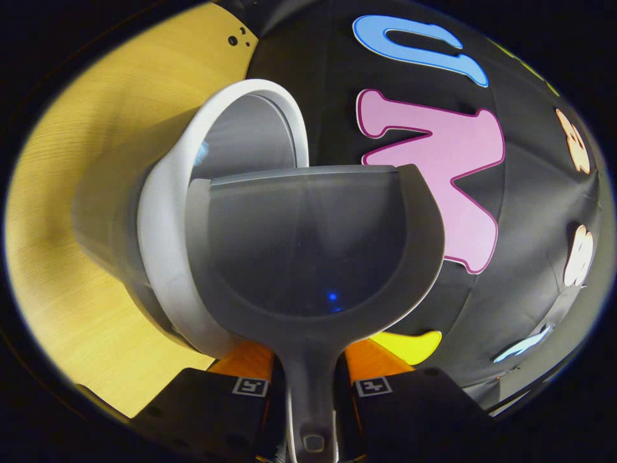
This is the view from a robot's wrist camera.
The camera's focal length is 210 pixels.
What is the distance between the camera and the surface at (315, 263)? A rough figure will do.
15 centimetres.
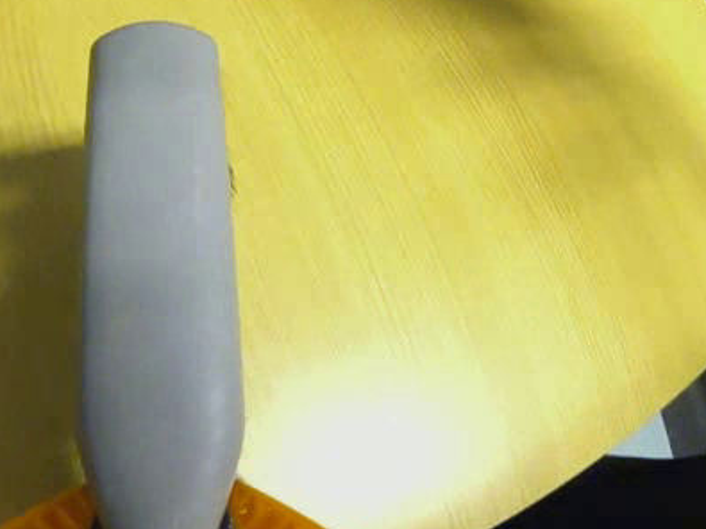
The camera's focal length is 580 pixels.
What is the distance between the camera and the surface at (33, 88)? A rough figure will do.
21 centimetres.
